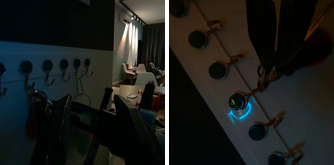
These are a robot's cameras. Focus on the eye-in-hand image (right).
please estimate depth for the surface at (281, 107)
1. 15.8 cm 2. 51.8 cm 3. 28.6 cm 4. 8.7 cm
1. 15.8 cm

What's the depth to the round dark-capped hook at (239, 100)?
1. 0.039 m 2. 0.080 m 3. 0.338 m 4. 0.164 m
4. 0.164 m

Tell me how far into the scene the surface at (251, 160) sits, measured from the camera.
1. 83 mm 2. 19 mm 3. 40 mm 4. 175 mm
4. 175 mm

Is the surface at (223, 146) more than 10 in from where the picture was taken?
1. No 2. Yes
1. No

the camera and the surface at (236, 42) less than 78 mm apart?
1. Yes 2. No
2. No

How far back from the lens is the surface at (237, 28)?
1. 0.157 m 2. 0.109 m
1. 0.157 m

